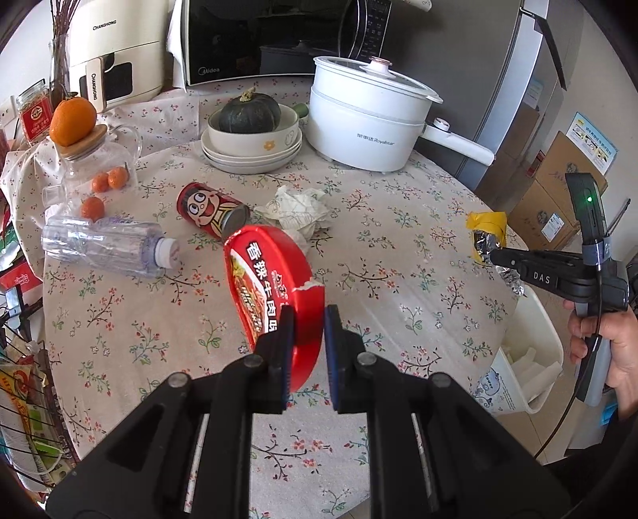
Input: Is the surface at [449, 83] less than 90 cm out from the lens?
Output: yes
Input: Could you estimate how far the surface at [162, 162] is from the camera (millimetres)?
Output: 371 mm
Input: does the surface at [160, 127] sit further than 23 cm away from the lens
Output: yes
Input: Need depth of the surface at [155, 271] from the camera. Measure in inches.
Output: 9 in
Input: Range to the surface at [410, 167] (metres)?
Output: 0.47 m
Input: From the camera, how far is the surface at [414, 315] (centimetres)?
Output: 26 cm
